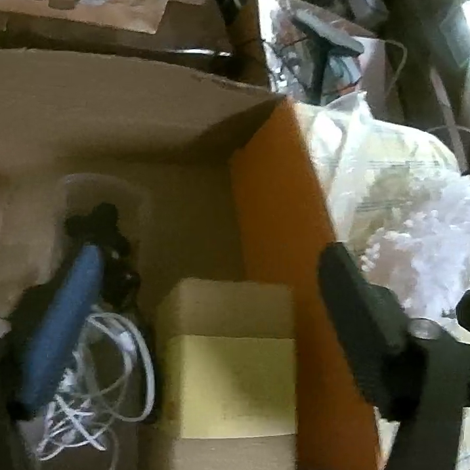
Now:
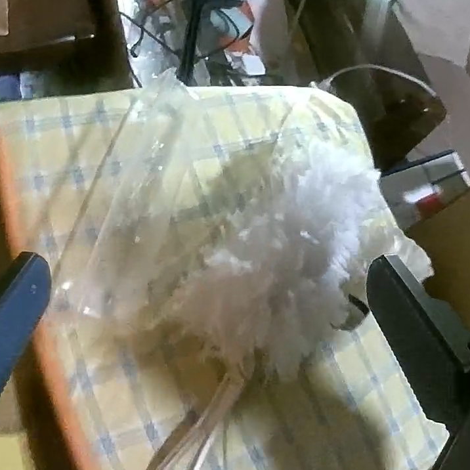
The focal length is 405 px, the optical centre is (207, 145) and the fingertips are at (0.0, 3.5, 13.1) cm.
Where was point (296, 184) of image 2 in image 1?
[440, 194]
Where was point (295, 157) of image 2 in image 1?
[433, 177]
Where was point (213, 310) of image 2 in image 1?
[395, 270]
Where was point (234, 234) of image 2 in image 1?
[397, 223]
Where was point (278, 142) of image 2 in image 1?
[410, 168]
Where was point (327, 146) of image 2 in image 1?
[454, 174]
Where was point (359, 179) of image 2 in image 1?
out of view
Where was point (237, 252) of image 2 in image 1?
[406, 233]
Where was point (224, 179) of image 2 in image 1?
[377, 187]
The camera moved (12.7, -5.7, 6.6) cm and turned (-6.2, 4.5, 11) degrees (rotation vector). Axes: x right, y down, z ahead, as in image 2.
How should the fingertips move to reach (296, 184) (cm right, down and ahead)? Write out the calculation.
In image 1: (440, 194)
Lens distortion: too large to triangulate
Estimated depth ≈ 27.5 cm
Right of the camera = (x − centre x) × depth ÷ focal length = (296 − 207) × 27.5 ÷ 405 = 6.0 cm
Down from the camera = (y − centre y) × depth ÷ focal length = (184 − 145) × 27.5 ÷ 405 = 2.6 cm
From the fingertips = (right, down, depth) − fingertips = (6.0, 2.6, 27.5) − (0.0, 3.5, 13.1) = (6.0, -0.9, 14.4) cm
Between the fingers? no
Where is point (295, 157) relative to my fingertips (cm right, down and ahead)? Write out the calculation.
In image 1: (433, 177)
Lens distortion: too large to triangulate
Estimated depth ≈ 30.2 cm
Right of the camera = (x − centre x) × depth ÷ focal length = (295 − 207) × 30.2 ÷ 405 = 6.6 cm
Down from the camera = (y − centre y) × depth ÷ focal length = (157 − 145) × 30.2 ÷ 405 = 0.9 cm
From the fingertips = (right, down, depth) − fingertips = (6.6, 0.9, 30.2) − (0.0, 3.5, 13.1) = (6.6, -2.6, 17.1) cm
Between the fingers? no
